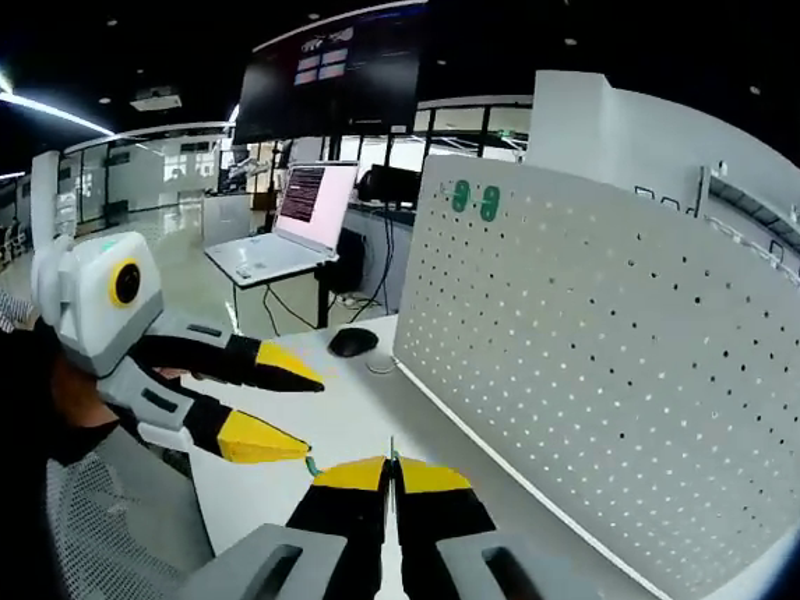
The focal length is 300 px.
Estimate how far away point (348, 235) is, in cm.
262.1
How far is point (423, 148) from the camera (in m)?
4.199
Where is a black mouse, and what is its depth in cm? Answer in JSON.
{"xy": [349, 342], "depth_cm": 56.5}
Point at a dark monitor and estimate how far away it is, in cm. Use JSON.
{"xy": [337, 77], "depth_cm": 48.8}
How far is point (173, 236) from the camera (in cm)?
394.4
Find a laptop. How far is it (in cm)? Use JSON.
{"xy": [303, 240], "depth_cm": 76.9}
